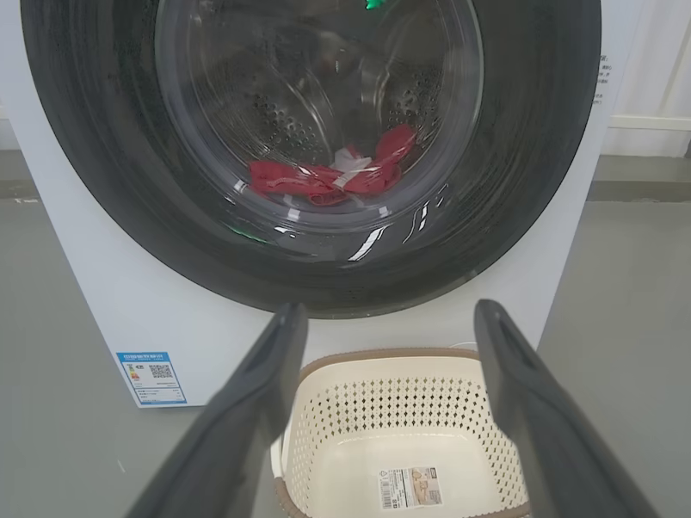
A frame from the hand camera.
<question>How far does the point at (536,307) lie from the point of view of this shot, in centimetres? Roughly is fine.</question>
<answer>56</answer>
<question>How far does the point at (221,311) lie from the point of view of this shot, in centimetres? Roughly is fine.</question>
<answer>55</answer>
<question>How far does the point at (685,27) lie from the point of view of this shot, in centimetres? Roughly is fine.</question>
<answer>112</answer>
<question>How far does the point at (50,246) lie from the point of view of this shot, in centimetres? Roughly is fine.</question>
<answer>101</answer>
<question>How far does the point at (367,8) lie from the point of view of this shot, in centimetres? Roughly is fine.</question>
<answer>41</answer>
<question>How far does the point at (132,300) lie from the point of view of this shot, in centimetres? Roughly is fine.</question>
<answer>54</answer>
